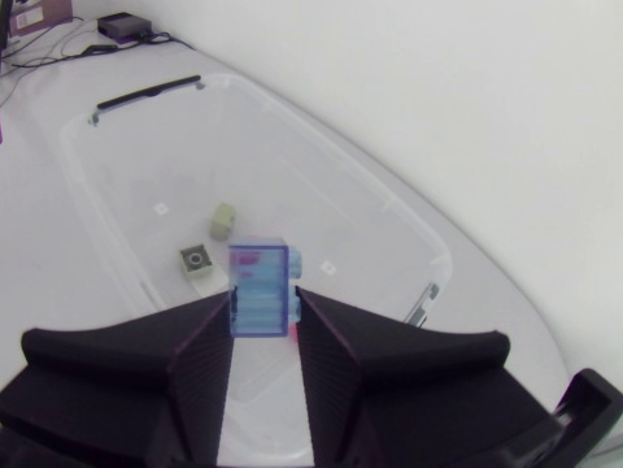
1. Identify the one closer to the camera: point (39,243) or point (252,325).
point (252,325)
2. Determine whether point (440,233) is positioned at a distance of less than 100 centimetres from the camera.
Yes.
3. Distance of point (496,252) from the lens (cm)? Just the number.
50
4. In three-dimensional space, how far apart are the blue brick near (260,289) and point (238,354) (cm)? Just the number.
22
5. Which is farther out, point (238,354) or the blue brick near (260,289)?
point (238,354)
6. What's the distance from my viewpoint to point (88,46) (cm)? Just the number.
58
